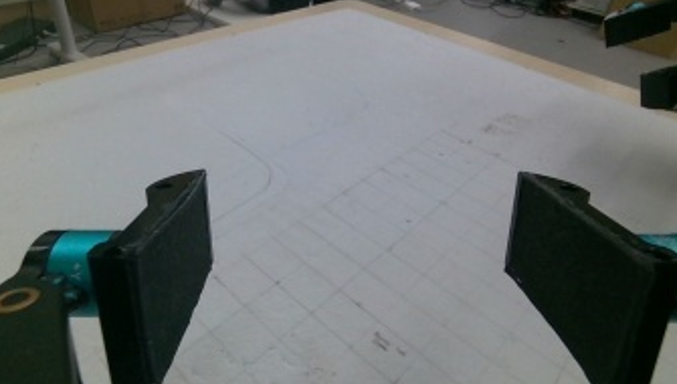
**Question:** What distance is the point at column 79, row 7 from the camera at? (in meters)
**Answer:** ~2.00 meters.

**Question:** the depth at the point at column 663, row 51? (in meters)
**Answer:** ~2.60 meters.

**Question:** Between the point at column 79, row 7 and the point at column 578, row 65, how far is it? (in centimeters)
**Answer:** ~255 centimeters.

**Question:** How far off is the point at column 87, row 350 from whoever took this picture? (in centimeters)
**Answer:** ~18 centimeters.

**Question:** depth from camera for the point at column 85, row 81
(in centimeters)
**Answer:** ~35 centimeters.

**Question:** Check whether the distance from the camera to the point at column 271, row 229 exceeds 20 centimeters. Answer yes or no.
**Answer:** Yes.

